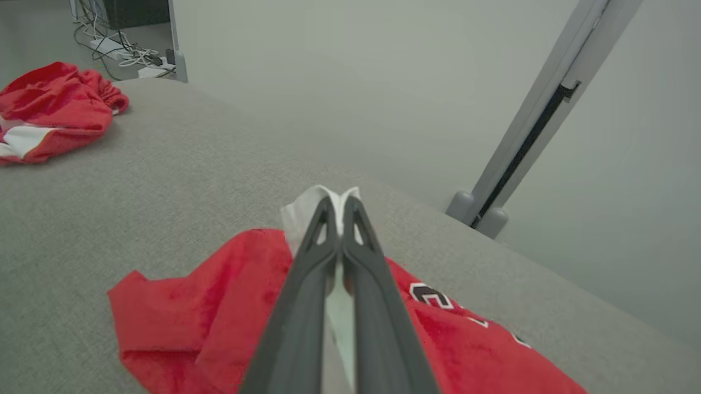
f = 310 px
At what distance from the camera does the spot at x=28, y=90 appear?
29 centimetres

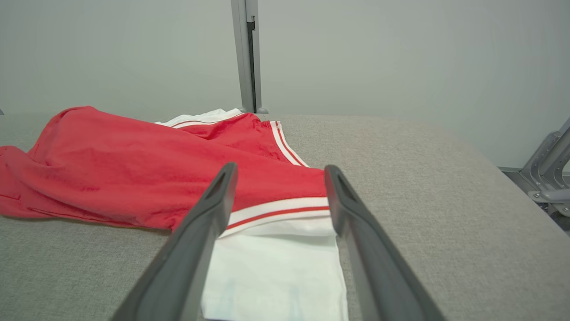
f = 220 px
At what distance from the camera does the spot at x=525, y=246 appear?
21 centimetres

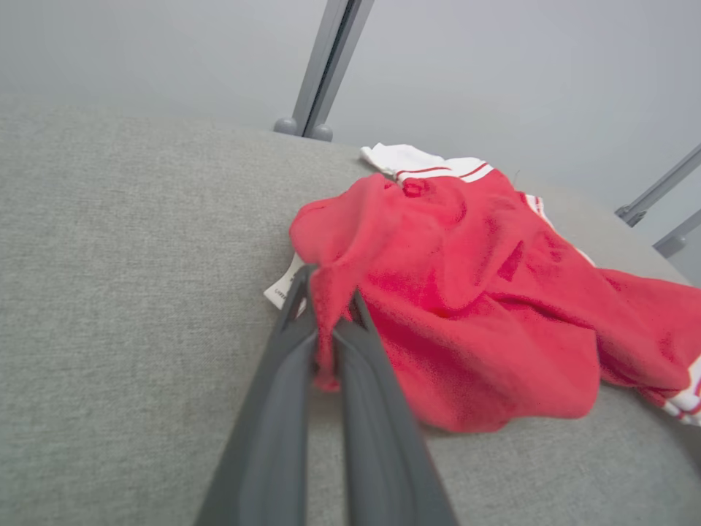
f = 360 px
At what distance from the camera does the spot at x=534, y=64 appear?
65 centimetres

